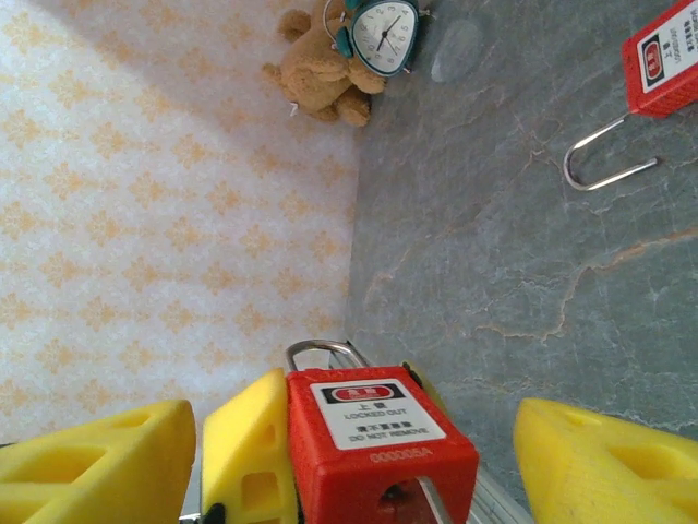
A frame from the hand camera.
The distance from the camera to the spot at pixel (431, 476) is 0.09 m.
Relative to the camera, the spot at pixel (101, 479) sits at a depth of 0.06 m.
From the spot at pixel (448, 426) to the spot at pixel (389, 490) it is 0.02 m.
